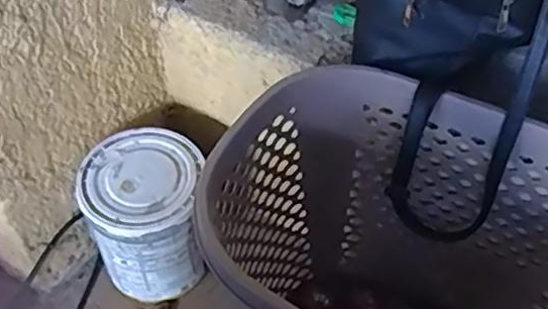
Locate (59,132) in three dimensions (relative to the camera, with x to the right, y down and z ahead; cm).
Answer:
(-28.5, -2.9, 83.9)

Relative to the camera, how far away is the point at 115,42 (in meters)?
0.845

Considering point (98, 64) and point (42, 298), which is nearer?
point (98, 64)

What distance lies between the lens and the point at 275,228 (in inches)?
31.50

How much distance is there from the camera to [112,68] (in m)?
0.862

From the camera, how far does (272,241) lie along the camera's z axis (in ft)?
2.656

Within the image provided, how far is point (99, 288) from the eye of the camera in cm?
96.7

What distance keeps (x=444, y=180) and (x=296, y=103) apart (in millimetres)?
209

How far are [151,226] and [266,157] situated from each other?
19.8 cm

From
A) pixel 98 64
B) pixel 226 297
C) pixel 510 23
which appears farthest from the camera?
pixel 226 297

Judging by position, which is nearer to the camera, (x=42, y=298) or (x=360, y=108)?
(x=360, y=108)

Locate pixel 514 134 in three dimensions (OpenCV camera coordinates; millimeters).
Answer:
(245, -20, 654)

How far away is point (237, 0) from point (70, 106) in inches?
10.58

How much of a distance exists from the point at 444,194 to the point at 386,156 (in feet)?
0.277

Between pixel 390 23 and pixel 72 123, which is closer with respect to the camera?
pixel 390 23

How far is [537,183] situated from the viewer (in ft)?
2.257

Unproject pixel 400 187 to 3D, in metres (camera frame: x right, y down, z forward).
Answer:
(0.149, 0.039, 0.756)

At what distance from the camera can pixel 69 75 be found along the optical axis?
80.2 cm

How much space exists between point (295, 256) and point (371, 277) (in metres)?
0.119

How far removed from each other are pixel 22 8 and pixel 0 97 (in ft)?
0.348

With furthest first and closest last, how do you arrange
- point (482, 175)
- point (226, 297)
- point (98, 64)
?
point (226, 297)
point (98, 64)
point (482, 175)

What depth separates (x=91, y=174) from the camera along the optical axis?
0.858m

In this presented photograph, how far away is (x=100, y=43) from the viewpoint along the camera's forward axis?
82.5 cm
